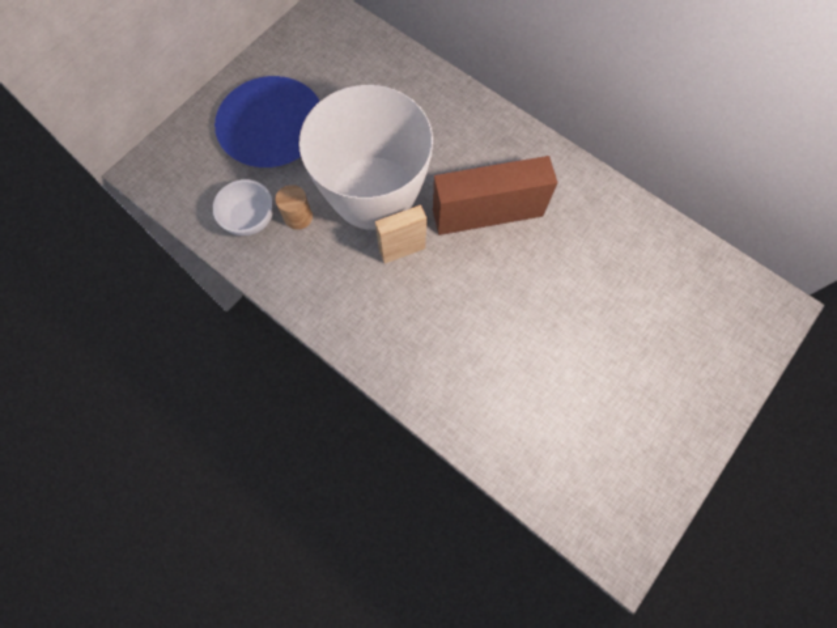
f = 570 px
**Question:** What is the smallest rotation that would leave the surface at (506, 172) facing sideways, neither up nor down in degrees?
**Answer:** 90 deg

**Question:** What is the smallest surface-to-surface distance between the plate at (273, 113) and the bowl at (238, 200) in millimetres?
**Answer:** 49 millimetres

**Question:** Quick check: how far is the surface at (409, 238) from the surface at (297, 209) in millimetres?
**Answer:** 216 millimetres

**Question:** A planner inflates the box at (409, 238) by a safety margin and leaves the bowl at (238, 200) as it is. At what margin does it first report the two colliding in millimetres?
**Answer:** 215 millimetres

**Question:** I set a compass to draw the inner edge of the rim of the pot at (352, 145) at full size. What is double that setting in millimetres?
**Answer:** 226 millimetres

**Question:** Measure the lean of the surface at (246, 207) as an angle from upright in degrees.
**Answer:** 89 deg

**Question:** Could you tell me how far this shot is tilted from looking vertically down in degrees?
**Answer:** 19 deg

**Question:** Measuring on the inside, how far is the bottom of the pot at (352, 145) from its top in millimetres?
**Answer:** 175 millimetres

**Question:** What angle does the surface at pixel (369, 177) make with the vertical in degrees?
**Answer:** 90 deg

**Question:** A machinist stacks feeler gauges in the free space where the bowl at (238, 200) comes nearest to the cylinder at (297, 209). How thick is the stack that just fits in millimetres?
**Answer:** 13 millimetres

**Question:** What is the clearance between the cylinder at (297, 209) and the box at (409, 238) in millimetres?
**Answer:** 151 millimetres

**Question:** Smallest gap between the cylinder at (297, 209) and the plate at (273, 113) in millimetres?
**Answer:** 84 millimetres

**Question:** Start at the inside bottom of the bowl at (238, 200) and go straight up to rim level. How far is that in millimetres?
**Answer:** 39 millimetres

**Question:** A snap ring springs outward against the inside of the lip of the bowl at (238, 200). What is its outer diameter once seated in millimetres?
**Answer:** 104 millimetres

